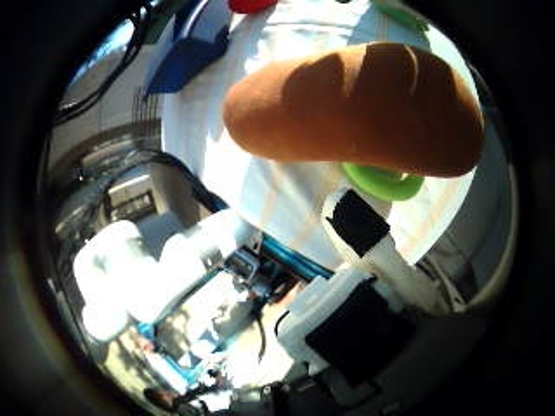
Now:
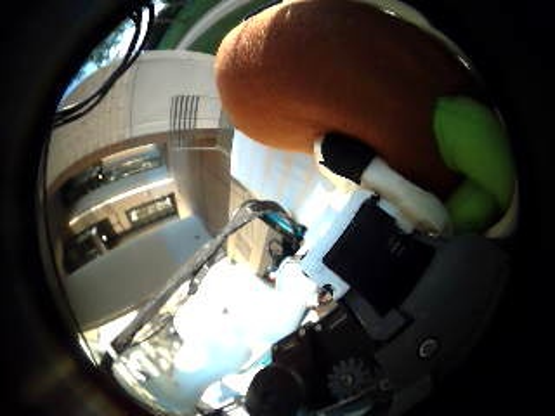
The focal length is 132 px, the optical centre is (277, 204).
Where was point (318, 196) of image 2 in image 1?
[211, 153]
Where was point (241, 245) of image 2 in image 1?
hidden
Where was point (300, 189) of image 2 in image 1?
[199, 150]
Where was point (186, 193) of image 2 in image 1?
[162, 189]
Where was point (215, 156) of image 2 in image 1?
hidden
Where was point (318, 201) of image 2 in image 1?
[212, 159]
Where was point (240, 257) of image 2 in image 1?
hidden
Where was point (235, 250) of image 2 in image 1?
hidden
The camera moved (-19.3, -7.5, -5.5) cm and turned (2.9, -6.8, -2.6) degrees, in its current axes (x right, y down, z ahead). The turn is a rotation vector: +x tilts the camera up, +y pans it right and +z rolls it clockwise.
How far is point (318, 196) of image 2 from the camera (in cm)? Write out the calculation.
Same point in image 1: (211, 153)
Lens distortion: too large to triangulate
Estimated depth ~ 30.5 cm
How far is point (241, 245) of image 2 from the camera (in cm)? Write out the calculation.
Same point in image 1: hidden, so can't triangulate
Estimated depth ~ 242.0 cm
